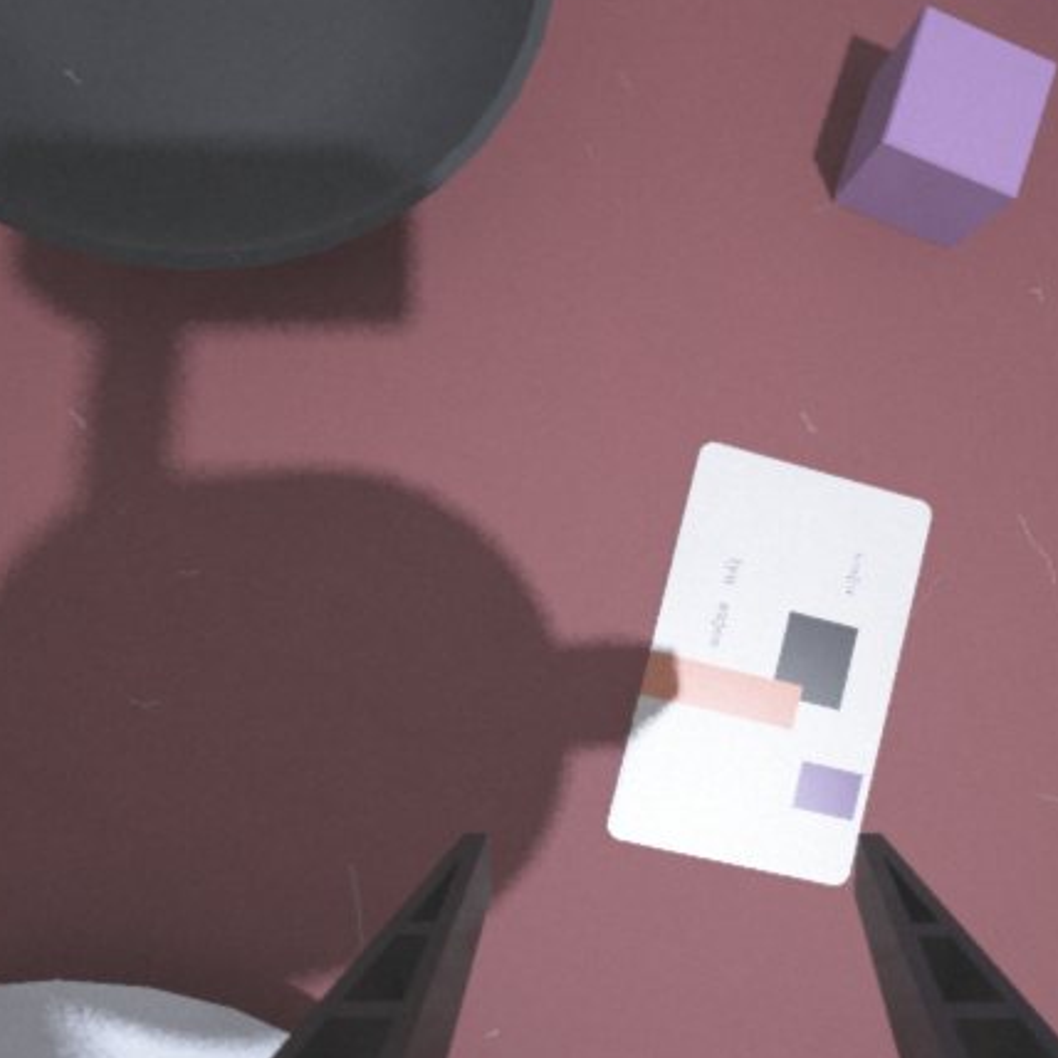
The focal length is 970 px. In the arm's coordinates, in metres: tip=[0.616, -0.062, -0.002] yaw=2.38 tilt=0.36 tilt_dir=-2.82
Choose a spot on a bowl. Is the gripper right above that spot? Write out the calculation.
Bowl: at (241, 55)
Where the gripper would land: (612, 771)
Offset right in the image ≈ -0.074 m
Offset up in the image ≈ 0.144 m
Image right, in the arm's axes = (cos(yaw), sin(yaw)) = (cos(2.38), sin(2.38)) = (-0.724, 0.690)
Image up, in the arm's axes = (-sin(yaw), cos(yaw)) = (-0.690, -0.724)
Move = offset right · image right + offset up · image up = -0.074 · (-0.724, 0.690) + 0.144 · (-0.690, -0.724) = (-0.046, -0.155) m
Target = tip + move = (0.616, -0.062) + (-0.046, -0.155) = (0.570, -0.217) m
Length of the move = √((-0.046)² + (-0.155)²) = 0.162 m
Lined up (within 0.02 m)? 0.162 ≥ 0.02, so no
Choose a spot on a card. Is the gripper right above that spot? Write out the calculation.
Card: at (770, 666)
Where the gripper would land: (612, 771)
Offset right in the image ≈ 0.034 m
Offset up in the image ≈ 0.021 m
Image right, in the arm's axes = (cos(yaw), sin(yaw)) = (cos(2.38), sin(2.38)) = (-0.724, 0.690)
Image up, in the arm's axes = (-sin(yaw), cos(yaw)) = (-0.690, -0.724)
Move = offset right · image right + offset up · image up = 0.034 · (-0.724, 0.690) + 0.021 · (-0.690, -0.724) = (-0.039, 0.008) m
Target = tip + move = (0.616, -0.062) + (-0.039, 0.008) = (0.577, -0.054) m
Length of the move = √((-0.039)² + 0.008²) = 0.040 m
Lined up (within 0.02 m)? 0.040 ≥ 0.02, so no
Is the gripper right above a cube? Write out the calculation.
Cube: at (945, 129)
Where the gripper would land: (612, 771)
Offset right in the image ≈ 0.062 m
Offset up in the image ≈ 0.127 m
Image right, in the arm's axes = (cos(yaw), sin(yaw)) = (cos(2.38), sin(2.38)) = (-0.724, 0.690)
Image up, in the arm's axes = (-sin(yaw), cos(yaw)) = (-0.690, -0.724)
Move = offset right · image right + offset up · image up = 0.062 · (-0.724, 0.690) + 0.127 · (-0.690, -0.724) = (-0.133, -0.049) m
Target = tip + move = (0.616, -0.062) + (-0.133, -0.049) = (0.483, -0.111) m
Length of the move = √((-0.133)² + (-0.049)²) = 0.142 m
Lined up (within 0.02 m)? 0.142 ≥ 0.02, so no
